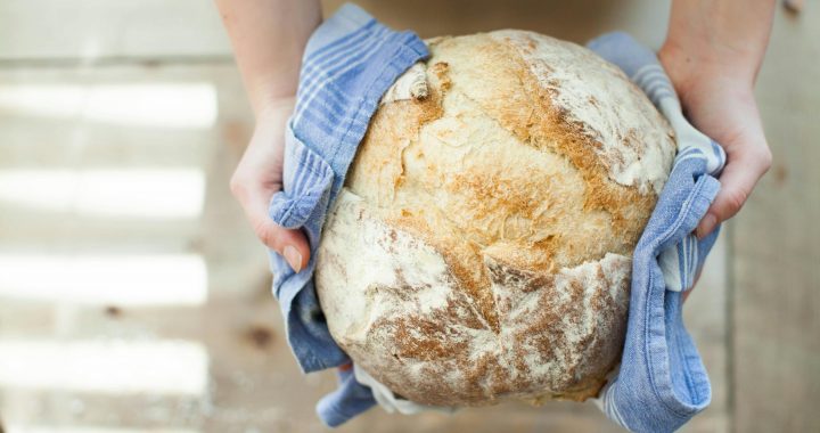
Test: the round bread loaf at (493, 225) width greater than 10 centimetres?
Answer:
Yep
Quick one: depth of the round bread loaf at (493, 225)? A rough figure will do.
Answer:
Approx. 0.72 metres
